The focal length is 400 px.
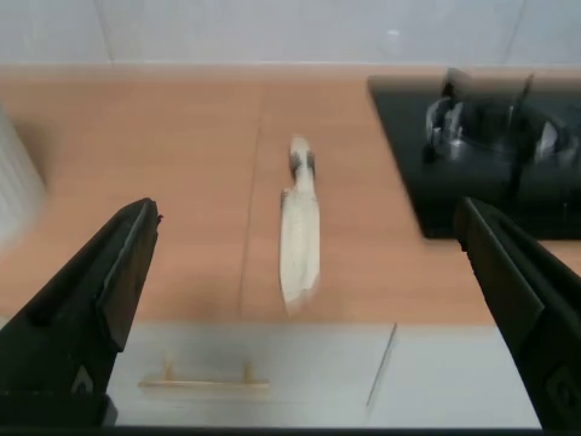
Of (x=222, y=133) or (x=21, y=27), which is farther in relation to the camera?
(x=21, y=27)

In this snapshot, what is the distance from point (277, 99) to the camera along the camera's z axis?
0.584 meters

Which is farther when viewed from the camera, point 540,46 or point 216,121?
point 540,46

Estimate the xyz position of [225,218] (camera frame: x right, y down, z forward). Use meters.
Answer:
(-0.064, 0.001, 0.390)

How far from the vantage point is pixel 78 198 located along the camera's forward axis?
0.411m

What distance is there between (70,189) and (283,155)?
0.240 m

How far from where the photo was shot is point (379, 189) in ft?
1.409

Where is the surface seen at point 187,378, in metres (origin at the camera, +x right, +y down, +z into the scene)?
(-0.126, 0.195, 0.476)

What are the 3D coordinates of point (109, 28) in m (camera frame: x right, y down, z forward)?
(-0.332, -0.348, 0.710)

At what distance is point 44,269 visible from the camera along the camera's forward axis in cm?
34.2

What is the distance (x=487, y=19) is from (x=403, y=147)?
0.416m

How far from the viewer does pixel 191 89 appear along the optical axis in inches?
24.08

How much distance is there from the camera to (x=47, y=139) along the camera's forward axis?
495 mm

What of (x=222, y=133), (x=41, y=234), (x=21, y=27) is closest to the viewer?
(x=41, y=234)

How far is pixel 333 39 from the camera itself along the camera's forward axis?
73.5 cm

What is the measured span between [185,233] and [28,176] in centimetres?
20.2

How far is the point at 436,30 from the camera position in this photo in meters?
0.731

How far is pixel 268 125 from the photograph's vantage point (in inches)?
20.77

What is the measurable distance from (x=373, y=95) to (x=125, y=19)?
46.9cm

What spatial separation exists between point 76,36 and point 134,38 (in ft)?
0.356

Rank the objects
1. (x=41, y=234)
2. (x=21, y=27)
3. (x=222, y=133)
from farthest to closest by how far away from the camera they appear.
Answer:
(x=21, y=27) → (x=222, y=133) → (x=41, y=234)

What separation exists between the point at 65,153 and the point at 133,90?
185 mm
